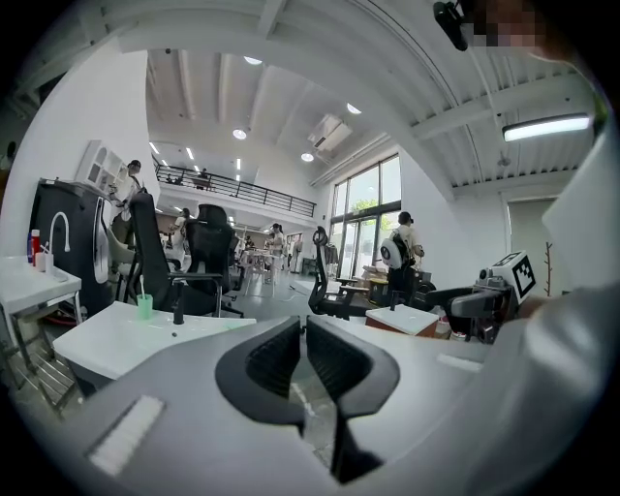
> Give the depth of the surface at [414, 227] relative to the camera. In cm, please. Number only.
298.5
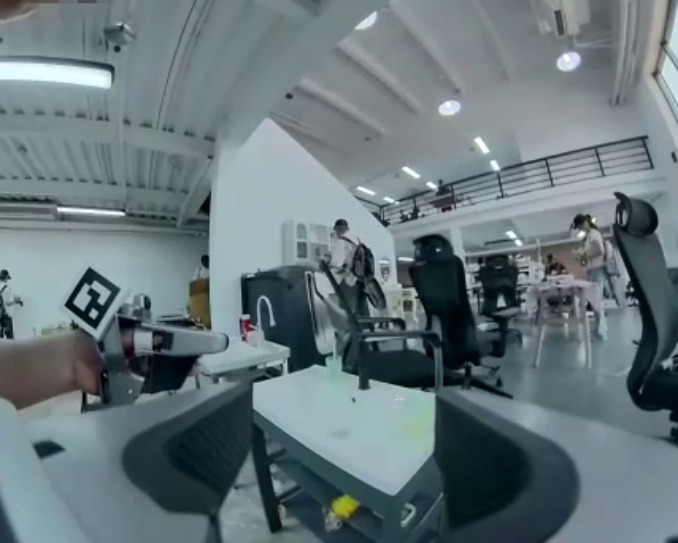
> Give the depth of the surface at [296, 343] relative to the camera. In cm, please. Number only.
191.3
